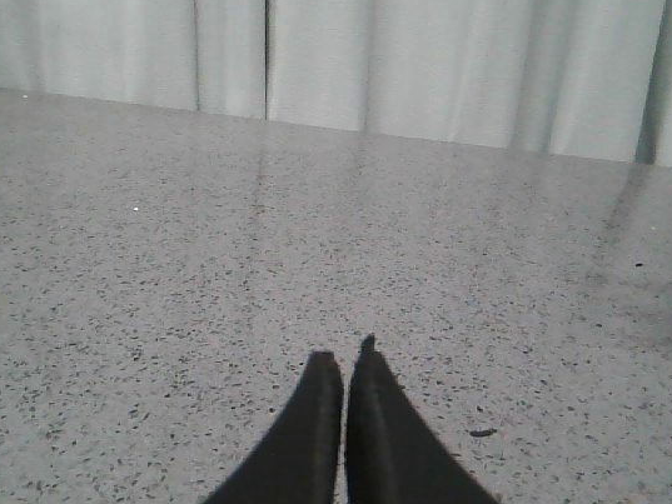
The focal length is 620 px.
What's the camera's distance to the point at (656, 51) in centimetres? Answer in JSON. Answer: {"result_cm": 63.4}
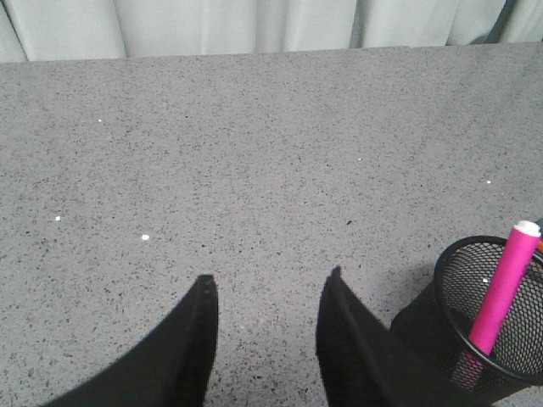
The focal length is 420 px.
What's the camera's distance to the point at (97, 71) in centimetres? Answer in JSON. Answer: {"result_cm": 47.0}
